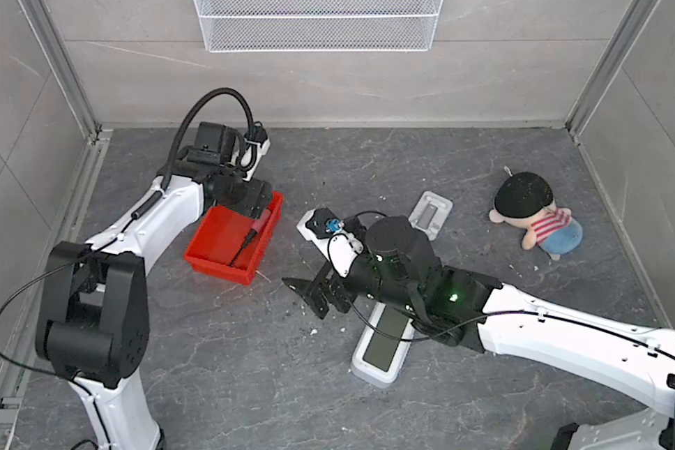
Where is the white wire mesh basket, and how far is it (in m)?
(236, 13), 0.959 m
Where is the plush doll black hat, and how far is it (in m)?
(523, 192), 1.000 m
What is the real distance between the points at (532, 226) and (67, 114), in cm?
105.2
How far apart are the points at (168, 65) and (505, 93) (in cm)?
78.8
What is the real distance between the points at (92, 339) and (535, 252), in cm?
83.6
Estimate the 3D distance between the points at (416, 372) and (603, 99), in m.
0.783
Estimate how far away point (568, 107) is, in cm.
124.7
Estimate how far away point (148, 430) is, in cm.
64.0
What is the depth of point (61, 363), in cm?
51.0
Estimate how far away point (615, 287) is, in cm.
97.1
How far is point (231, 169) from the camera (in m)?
0.819
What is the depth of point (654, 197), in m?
1.014
